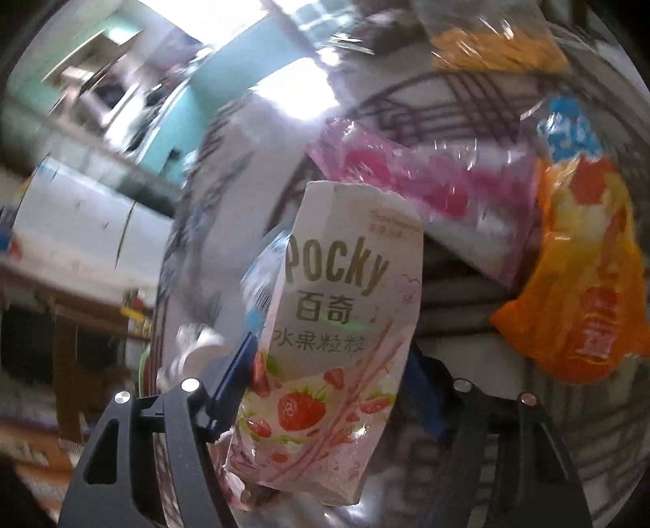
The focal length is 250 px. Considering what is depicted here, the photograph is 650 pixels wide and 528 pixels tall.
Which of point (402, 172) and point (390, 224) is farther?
point (402, 172)

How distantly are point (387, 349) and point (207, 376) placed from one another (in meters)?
0.069

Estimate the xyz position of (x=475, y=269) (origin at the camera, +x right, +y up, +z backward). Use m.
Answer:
(0.090, 0.003, -0.132)

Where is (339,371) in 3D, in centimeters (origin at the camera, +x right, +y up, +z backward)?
(0.5, -3.6, -8.7)

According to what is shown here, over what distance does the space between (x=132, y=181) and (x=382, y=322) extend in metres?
1.924

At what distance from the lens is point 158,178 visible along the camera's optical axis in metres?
1.287

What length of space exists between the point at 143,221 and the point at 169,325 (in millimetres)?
1552

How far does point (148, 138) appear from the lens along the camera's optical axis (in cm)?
133.3

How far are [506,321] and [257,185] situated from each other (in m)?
0.267

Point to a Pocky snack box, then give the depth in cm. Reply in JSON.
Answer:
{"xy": [337, 345], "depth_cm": 8.7}

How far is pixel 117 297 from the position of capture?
1499 millimetres

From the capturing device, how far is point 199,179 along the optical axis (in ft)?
1.197

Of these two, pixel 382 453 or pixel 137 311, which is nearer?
pixel 382 453

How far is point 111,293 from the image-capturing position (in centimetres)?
146.6

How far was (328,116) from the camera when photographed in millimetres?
242

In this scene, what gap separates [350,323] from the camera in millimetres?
87

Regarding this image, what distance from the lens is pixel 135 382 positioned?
1.729ft
